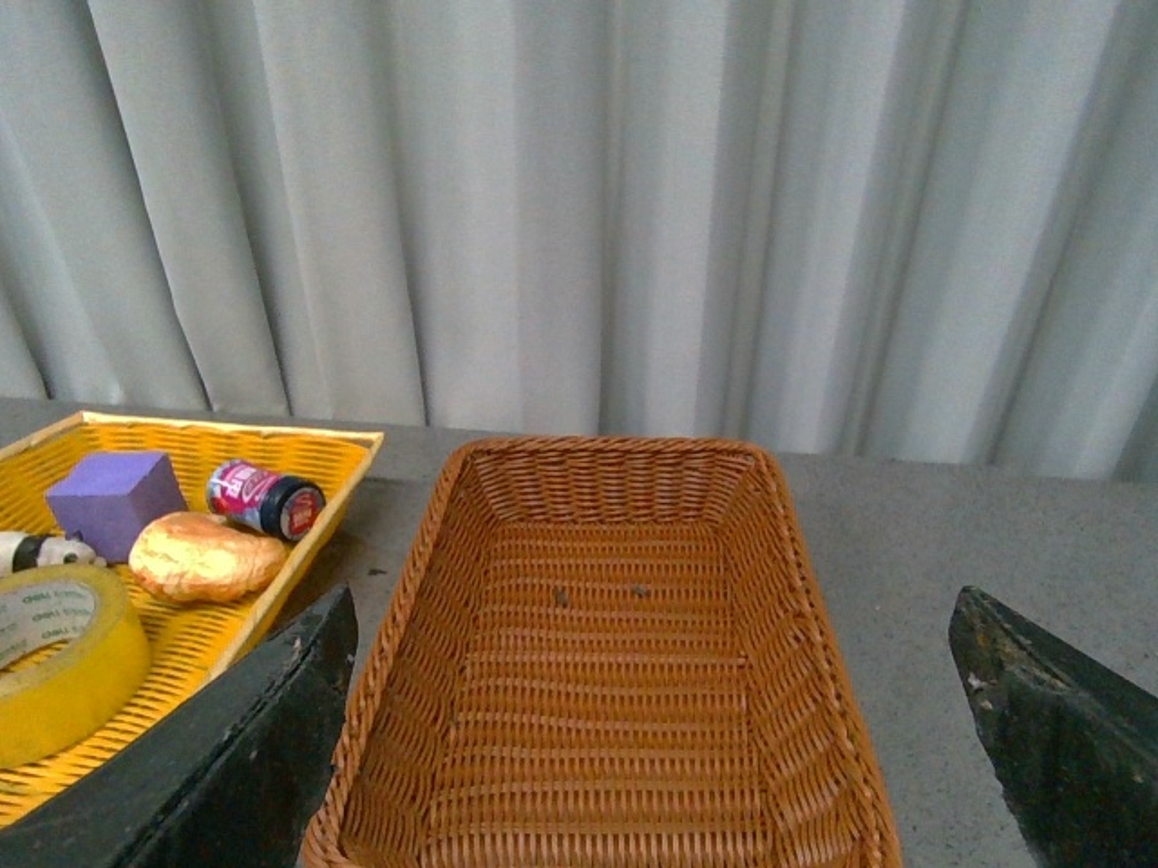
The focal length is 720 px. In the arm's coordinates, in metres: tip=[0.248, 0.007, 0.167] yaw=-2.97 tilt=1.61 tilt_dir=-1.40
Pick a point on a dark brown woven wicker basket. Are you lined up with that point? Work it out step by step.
Dark brown woven wicker basket: at (597, 707)
Spot straight below the gripper: below the image
Gap right in the image ≈ -0.006 m
Gap up in the image ≈ 0.205 m
Image right, in the arm's axes = (cos(yaw), sin(yaw)) = (cos(-2.97), sin(-2.97)) = (-0.985, -0.171)
Image up, in the arm's axes = (-sin(yaw), cos(yaw)) = (0.171, -0.985)
Move = gap right · image right + gap up · image up = -0.006 · (-0.985, -0.171) + 0.205 · (0.171, -0.985) = (0.041, -0.201) m
Goal = tip + move = (0.248, 0.007) + (0.041, -0.201) = (0.289, -0.194) m
Distance to move = √(0.041² + (-0.201)²) = 0.205 m
Lined up (within 0.02 m)? 0.205 ≥ 0.02, so no
